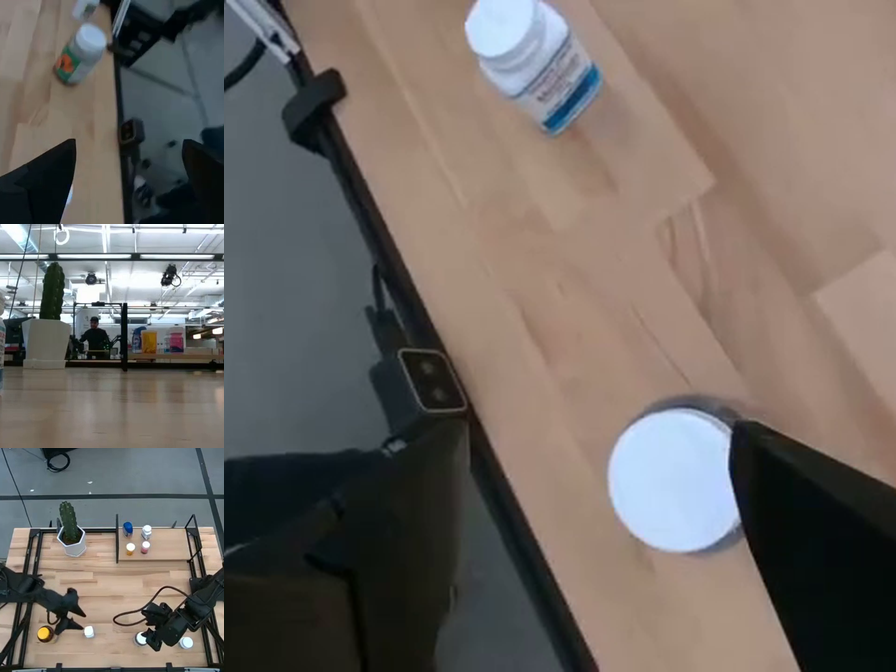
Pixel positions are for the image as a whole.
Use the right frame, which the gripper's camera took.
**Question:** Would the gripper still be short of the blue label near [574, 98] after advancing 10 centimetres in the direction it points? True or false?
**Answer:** True.

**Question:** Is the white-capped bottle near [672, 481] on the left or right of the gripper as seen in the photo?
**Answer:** Right, that's it.

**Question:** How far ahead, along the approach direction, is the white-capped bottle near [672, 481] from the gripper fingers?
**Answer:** About 8.6 centimetres, forward only.

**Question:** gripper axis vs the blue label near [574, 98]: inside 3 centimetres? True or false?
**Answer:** False.

